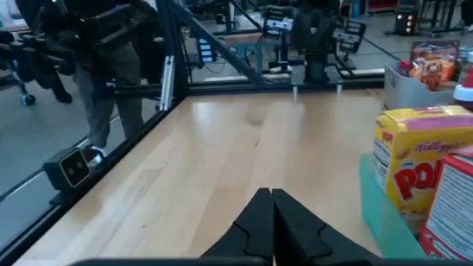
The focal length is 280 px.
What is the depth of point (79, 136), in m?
2.807
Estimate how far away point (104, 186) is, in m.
0.413
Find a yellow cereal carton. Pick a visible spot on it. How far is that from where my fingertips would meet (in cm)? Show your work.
Where the fingertips would meet: at (273, 201), depth ≈ 10.9 cm
Yellow cereal carton: at (417, 133), depth ≈ 21.4 cm
Forward = object depth - fingertip depth = 21.4 - 10.9 = 10.5 cm
Right of the fingertips ≈ 12.1 cm
Down from the fingertips ≈ -3.4 cm
Total distance = √(forward² + right² + down²) = √(10.5² + 12.1² + (-3.4)²) = 16.4 cm
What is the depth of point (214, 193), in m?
0.371
